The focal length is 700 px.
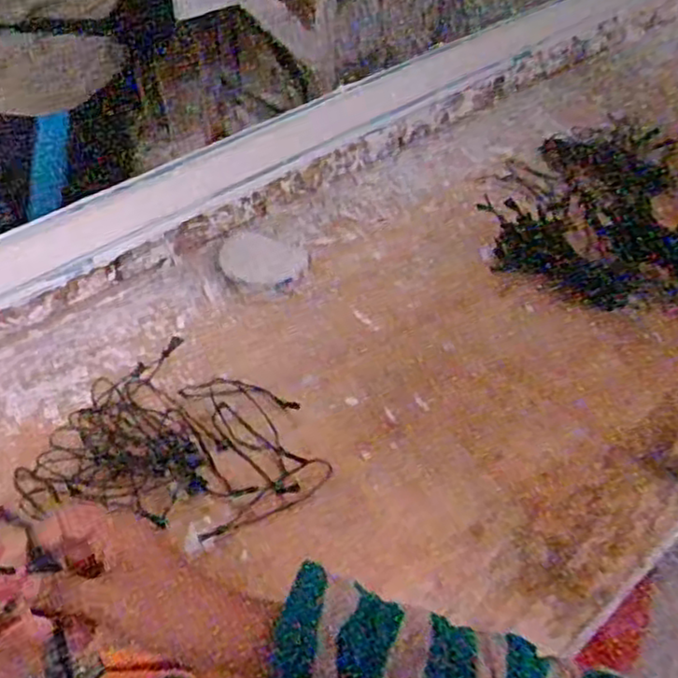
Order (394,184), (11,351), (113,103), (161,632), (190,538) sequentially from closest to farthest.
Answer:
(161,632) → (190,538) → (11,351) → (394,184) → (113,103)

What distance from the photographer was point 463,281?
2.405ft

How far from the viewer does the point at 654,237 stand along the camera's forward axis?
0.76m

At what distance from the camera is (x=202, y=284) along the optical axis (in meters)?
0.70

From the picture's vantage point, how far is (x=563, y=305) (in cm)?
69.7

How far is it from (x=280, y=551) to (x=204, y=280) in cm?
30.1

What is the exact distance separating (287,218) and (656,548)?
0.46 metres

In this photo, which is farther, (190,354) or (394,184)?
(394,184)

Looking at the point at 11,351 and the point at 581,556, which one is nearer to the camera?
the point at 581,556

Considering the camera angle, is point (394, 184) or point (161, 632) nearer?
point (161, 632)

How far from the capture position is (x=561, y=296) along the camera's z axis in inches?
27.50

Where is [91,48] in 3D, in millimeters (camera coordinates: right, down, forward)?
(-431, -507, 1144)

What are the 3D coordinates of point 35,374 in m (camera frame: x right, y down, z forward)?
(-0.272, 0.032, 0.612)

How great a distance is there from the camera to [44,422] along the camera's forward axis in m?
0.57

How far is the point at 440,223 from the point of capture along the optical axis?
786 mm

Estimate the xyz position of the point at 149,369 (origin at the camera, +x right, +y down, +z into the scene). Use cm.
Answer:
(-16.9, 2.6, 62.0)

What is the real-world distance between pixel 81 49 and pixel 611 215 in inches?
35.38

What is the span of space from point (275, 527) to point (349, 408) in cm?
12.4

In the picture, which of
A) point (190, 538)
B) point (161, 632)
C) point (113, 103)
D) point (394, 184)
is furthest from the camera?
point (113, 103)

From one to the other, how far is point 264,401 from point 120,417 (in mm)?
119

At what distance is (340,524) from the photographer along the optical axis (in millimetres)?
522

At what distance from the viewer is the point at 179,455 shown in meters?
0.55

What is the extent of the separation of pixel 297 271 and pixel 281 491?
10.20 inches
